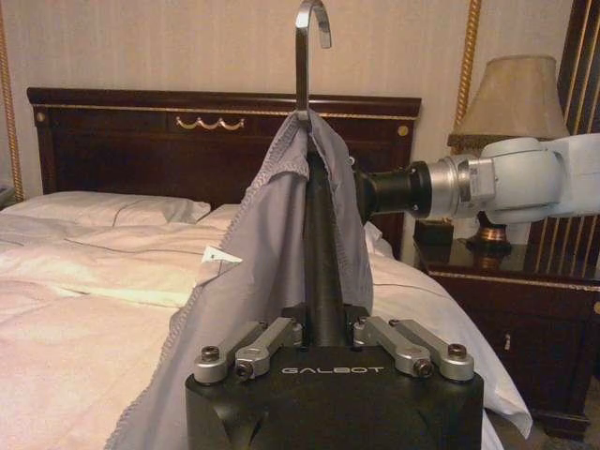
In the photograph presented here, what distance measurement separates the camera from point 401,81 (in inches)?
65.92

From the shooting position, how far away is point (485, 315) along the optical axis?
1.268 metres

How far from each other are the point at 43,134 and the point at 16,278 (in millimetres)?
1394

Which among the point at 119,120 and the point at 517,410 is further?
the point at 119,120

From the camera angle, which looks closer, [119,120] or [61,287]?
[61,287]

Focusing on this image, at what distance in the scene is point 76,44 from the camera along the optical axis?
1.882 meters

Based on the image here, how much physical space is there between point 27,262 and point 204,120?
43.35 inches

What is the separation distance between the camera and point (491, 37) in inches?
62.43

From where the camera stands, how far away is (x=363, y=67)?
5.543ft

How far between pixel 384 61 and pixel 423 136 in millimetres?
382

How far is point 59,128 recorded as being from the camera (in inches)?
76.04

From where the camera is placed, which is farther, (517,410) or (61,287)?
(61,287)

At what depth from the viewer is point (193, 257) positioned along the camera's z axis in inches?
37.44

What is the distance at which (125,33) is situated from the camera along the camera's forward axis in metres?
1.830

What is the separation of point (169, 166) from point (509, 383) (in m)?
1.714

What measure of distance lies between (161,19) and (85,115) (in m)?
0.624

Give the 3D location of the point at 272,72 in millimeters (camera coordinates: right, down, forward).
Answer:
(-140, -749, 1761)

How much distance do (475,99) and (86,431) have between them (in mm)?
1564

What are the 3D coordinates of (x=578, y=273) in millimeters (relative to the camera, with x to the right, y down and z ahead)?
(948, 151, 1253)

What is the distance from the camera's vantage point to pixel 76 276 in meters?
0.870

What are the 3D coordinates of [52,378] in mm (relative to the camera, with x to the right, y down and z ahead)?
(-374, 223, 548)

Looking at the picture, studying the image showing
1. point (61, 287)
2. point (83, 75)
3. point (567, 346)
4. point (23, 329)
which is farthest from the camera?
point (83, 75)

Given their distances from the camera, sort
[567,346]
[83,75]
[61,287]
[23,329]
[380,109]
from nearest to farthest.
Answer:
[23,329]
[61,287]
[567,346]
[380,109]
[83,75]
